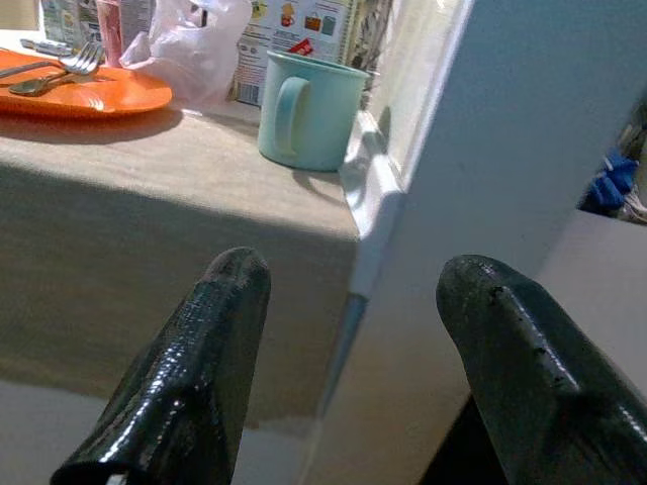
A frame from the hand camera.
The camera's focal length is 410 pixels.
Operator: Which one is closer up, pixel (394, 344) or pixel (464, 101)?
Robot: pixel (464, 101)
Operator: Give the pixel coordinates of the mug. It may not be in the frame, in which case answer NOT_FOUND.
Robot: (302, 110)
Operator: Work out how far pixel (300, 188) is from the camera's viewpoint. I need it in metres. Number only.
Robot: 0.291
